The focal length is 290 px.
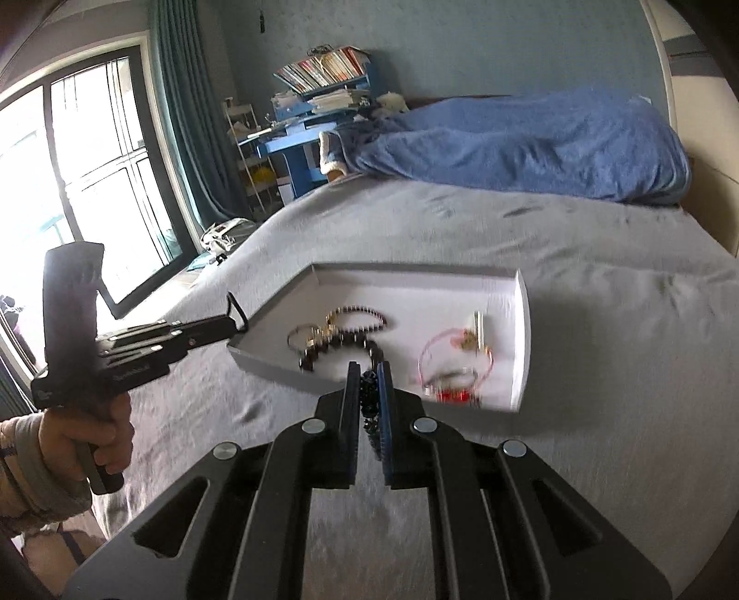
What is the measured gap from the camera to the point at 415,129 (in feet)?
3.47

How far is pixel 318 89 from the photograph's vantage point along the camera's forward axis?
4.533 feet

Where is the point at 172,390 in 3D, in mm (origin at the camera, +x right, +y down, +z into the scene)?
(-248, 112, 289)

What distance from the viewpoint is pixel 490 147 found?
2.485 feet

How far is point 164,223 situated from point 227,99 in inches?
42.74

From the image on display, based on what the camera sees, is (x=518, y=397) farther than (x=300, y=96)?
No

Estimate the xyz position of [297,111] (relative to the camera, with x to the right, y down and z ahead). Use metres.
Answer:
(-0.461, -1.284, 1.546)

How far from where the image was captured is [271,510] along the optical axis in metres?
0.04

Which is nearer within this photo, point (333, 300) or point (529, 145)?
point (333, 300)

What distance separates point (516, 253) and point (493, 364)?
0.24 m

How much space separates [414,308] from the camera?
1.090ft

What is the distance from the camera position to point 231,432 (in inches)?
9.10

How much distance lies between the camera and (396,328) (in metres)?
0.31

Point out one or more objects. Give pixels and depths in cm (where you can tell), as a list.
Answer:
- blue beaded bracelet (370,402)
- window (83,176)
- tray (522,331): 23.0 cm

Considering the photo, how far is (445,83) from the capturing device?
1259 mm

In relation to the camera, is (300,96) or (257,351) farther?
(300,96)

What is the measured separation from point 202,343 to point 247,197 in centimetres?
214.4

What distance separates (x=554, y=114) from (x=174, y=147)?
216.1 cm
